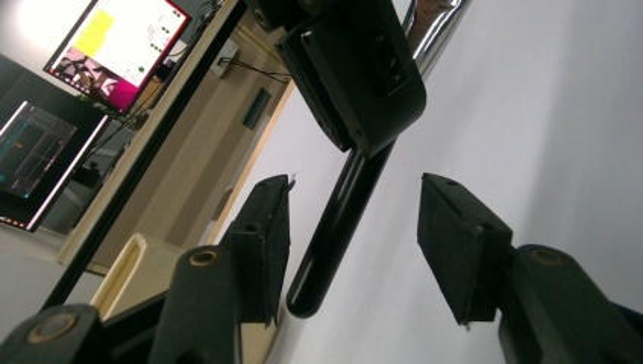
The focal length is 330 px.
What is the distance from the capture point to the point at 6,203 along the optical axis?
138.4 cm

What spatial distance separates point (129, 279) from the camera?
0.180 meters

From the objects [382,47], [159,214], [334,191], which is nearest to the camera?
[382,47]

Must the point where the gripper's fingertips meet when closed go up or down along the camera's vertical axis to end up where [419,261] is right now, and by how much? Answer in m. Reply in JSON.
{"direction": "down", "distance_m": 0.036}

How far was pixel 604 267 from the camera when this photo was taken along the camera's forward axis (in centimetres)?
11.8

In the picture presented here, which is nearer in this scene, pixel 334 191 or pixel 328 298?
pixel 334 191

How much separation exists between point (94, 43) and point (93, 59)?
78mm

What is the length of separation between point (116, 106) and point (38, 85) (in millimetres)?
295

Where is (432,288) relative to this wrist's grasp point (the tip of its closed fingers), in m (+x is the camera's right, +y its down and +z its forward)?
(0.046, 0.046, 0.051)

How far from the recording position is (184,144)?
1.418 meters

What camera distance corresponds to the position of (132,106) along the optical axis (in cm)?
164.6

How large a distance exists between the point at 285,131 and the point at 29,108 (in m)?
1.598

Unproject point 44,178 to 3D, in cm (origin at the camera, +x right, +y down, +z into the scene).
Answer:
(-124.0, -1.6, 145.8)

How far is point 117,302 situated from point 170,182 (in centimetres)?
132.7

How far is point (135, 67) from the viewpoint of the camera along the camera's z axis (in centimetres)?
163.0

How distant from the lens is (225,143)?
5.019 feet

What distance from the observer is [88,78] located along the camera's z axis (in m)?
1.535

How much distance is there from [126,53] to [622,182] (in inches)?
75.96

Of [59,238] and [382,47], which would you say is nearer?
[382,47]

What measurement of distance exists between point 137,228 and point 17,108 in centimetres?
75.8

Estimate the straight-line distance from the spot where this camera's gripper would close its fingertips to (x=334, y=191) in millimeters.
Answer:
8

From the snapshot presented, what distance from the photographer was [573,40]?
0.174 meters

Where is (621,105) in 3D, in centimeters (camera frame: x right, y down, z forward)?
(12.9, -3.3, 14.1)

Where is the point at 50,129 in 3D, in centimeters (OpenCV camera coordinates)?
(-121.8, -23.4, 146.4)

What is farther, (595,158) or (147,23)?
(147,23)

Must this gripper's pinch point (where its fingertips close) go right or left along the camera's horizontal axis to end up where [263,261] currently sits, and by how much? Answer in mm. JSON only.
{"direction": "left", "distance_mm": 22}

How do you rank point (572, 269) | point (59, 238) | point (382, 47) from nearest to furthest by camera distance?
1. point (572, 269)
2. point (382, 47)
3. point (59, 238)
